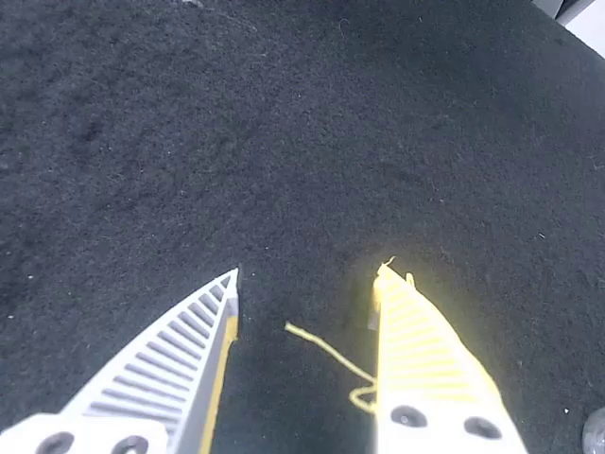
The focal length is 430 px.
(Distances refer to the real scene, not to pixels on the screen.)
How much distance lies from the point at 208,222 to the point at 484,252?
5.58 inches

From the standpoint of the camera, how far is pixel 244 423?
0.158 m

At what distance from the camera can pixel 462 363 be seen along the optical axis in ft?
0.309

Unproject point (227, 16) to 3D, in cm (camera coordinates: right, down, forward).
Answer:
(-3.3, -10.5, 22.2)

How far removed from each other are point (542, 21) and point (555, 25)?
0.045ft

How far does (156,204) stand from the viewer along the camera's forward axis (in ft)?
0.574

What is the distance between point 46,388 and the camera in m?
0.141

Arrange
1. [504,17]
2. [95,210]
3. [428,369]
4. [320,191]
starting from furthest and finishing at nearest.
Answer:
[504,17], [320,191], [95,210], [428,369]

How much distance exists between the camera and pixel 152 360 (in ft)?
0.305

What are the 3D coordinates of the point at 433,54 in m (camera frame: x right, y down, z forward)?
(0.087, -0.102, 0.264)

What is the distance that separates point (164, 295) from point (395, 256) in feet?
0.347

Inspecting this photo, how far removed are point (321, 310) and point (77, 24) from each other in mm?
168

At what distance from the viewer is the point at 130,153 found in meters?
0.179

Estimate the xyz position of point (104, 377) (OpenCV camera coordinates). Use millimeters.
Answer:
(-38, 32, 87)

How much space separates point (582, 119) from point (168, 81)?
27.0 centimetres

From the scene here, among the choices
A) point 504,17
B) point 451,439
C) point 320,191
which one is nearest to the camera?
point 451,439

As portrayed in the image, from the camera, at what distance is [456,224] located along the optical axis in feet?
0.730

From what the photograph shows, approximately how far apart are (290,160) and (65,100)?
99 mm

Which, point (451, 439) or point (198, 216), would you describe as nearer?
point (451, 439)

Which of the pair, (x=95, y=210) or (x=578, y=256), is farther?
(x=578, y=256)

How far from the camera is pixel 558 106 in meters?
0.287

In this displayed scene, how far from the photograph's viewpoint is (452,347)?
3.95 inches

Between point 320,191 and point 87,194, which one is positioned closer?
point 87,194
